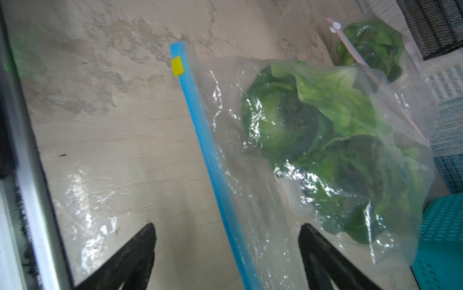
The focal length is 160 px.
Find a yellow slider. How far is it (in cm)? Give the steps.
Position in the image: (177, 65)
Edges: (175, 57), (179, 75)
Size in pixels = sqrt((179 - 175)**2 + (75 - 57)**2) = 18 px
Actual size ~ 1.4 cm
Depth = focal length * actual size / size in pixels = 160 * 1.4 / 18 = 12.4 cm
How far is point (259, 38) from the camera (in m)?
0.274
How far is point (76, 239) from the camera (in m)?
0.135
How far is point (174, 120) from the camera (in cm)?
18.8
